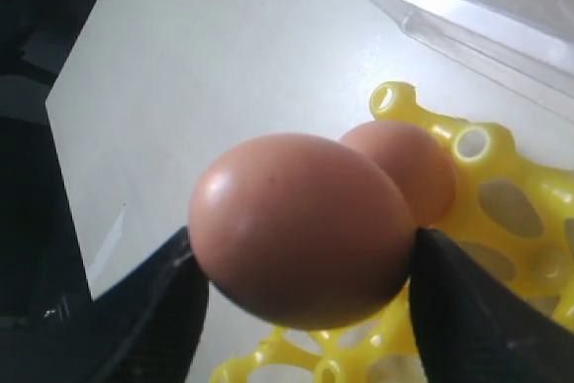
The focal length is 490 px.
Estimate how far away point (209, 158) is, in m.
0.358
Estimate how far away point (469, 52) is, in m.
0.224
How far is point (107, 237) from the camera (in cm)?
43.8
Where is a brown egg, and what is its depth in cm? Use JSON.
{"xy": [302, 232], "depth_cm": 8.9}
